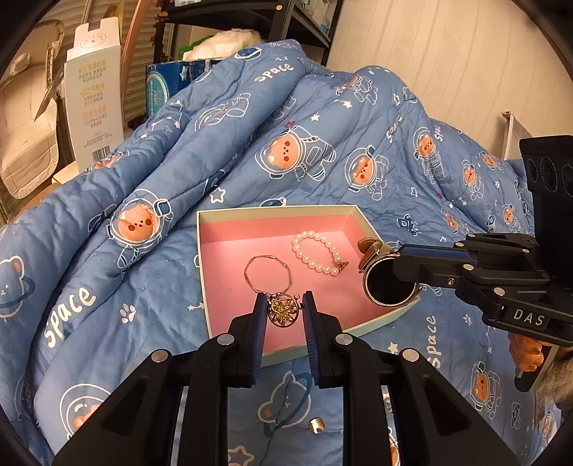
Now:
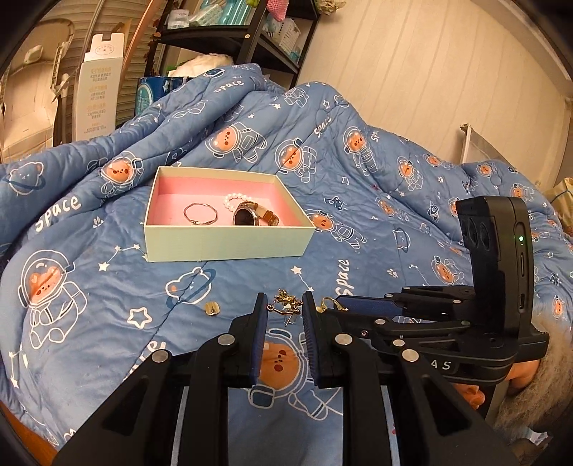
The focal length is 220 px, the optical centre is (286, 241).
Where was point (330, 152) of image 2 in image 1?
[400, 159]
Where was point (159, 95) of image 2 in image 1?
[177, 86]
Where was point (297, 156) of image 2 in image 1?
[369, 168]
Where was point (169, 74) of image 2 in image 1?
[184, 57]
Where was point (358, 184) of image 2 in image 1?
[425, 194]
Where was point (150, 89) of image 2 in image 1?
[164, 80]
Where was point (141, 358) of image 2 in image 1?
out of view
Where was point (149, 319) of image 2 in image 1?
[251, 457]
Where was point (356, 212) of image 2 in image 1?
[428, 234]
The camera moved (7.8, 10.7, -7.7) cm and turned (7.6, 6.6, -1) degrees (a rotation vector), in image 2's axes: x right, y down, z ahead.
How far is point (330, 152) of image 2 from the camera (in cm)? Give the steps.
Same point in image 1: (400, 159)
Lens distortion: too large to triangulate
Depth ≈ 50.2 cm
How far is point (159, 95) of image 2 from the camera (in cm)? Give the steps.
Same point in image 1: (177, 86)
Lens distortion: too large to triangulate
Depth ≈ 40.1 cm
